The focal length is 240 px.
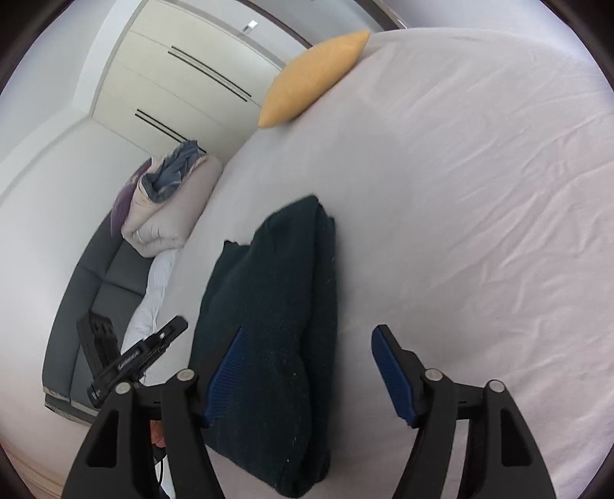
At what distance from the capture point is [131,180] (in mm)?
1026

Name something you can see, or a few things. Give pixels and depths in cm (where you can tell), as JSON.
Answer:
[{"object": "garment", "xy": [268, 307]}, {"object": "grey sofa", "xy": [96, 288]}, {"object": "yellow pillow", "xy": [311, 80], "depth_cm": 48.1}]

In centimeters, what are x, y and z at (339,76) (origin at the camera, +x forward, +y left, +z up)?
(48.6, -8.2, 52.1)

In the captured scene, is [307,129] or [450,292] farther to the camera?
[307,129]

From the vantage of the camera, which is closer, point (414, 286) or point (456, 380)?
point (456, 380)

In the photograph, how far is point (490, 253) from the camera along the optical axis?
10.8 cm

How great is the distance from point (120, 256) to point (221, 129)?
4.857 ft

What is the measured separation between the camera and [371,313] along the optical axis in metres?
0.16

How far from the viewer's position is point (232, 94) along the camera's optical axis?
63.85 inches

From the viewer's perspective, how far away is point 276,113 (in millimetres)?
542

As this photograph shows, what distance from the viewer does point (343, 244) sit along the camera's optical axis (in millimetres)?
215

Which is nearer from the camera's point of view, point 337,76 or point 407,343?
point 407,343

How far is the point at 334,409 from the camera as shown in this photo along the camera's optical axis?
0.467 ft

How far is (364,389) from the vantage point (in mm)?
134

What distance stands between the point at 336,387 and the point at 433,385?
0.10m

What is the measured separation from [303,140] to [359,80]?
200 millimetres

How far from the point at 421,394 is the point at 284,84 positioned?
708mm

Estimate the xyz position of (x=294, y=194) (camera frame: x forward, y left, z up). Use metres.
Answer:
(0.349, 0.022, 0.112)
